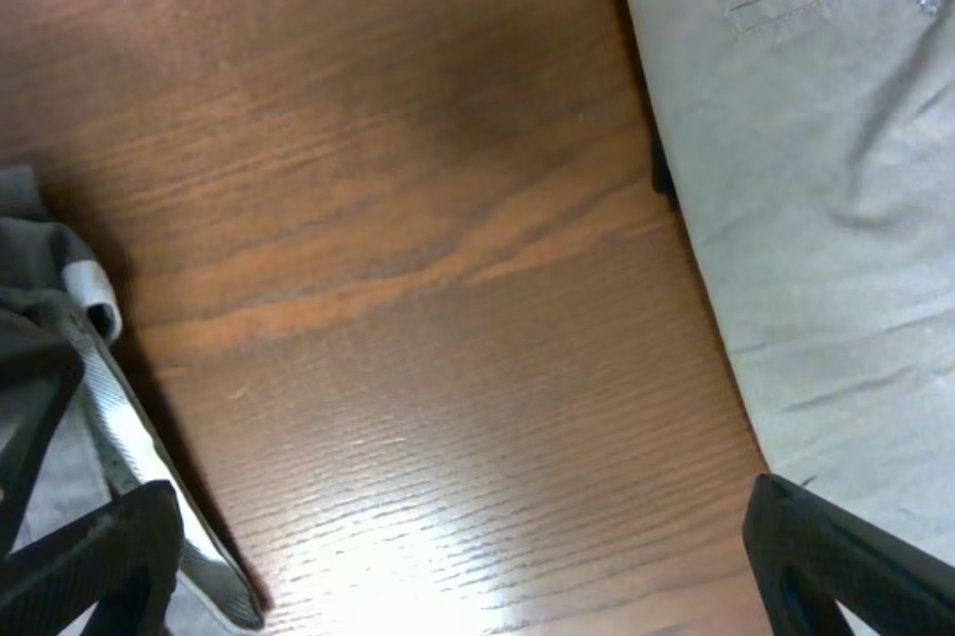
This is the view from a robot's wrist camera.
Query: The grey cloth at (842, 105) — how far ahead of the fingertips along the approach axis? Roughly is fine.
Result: about 7 in
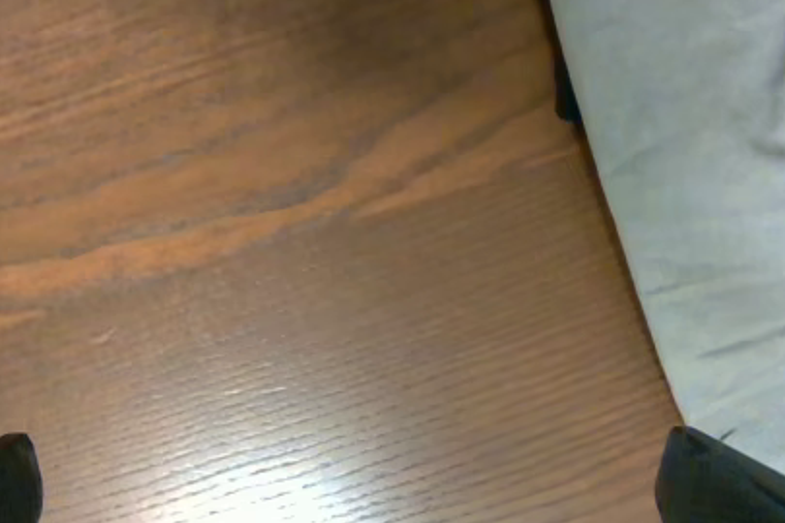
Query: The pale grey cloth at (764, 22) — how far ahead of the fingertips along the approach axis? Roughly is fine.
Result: about 7 in
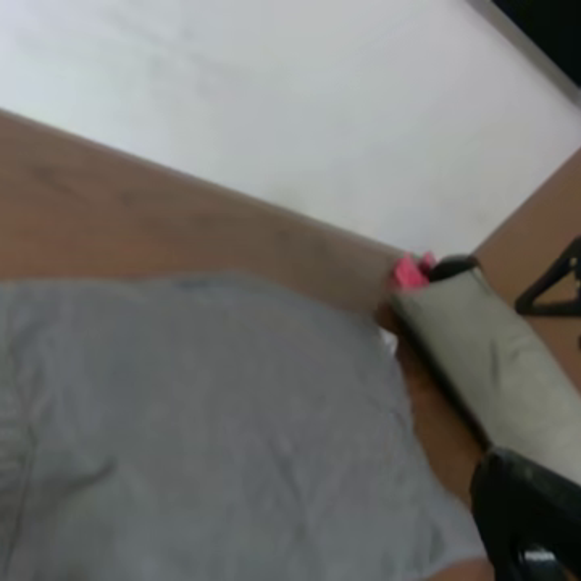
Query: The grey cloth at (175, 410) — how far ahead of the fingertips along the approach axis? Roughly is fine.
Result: about 10 in
